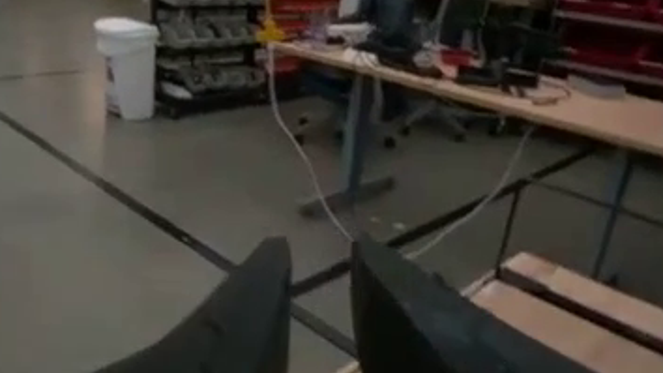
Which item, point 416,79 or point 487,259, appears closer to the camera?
point 416,79

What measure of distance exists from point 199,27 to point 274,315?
4859mm

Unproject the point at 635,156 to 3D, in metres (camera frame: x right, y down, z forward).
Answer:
(1.125, -0.113, 2.358)

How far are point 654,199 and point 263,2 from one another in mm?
3136

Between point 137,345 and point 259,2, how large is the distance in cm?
348.8

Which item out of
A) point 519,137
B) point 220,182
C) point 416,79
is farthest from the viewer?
point 519,137

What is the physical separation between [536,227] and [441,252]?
62.2cm

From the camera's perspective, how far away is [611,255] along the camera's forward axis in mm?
3035

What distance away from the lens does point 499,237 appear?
3235 millimetres

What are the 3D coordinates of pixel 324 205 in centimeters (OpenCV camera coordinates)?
(-4.3, 10.0, 329.9)

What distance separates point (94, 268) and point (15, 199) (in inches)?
32.55

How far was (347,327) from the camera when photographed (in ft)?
7.614

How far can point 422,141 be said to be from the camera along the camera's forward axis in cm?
464.8

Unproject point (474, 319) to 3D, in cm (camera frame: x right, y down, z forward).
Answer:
(1.7, 1.6, 7.6)

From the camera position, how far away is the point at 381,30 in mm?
3227

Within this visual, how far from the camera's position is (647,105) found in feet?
8.324

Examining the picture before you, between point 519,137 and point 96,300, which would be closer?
point 96,300

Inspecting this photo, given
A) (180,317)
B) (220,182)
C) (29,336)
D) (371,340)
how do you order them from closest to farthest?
(371,340)
(29,336)
(180,317)
(220,182)

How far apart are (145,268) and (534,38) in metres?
2.209

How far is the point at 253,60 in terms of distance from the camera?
508.5 cm

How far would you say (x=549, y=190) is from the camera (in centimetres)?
375.0

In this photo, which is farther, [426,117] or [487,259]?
[426,117]

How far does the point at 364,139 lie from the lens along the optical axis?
3.388 meters
